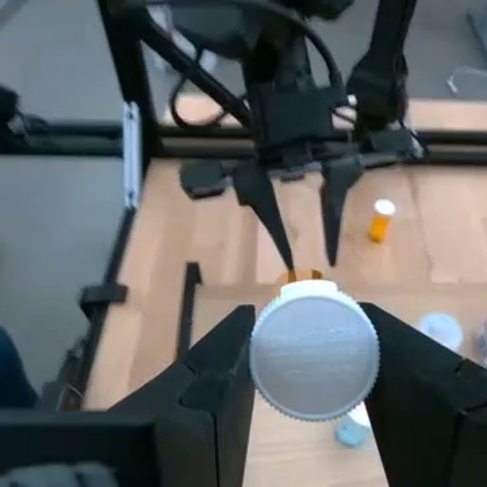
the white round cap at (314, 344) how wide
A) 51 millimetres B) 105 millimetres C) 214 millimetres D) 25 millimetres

D

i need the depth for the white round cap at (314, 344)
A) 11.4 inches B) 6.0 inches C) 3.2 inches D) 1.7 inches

C

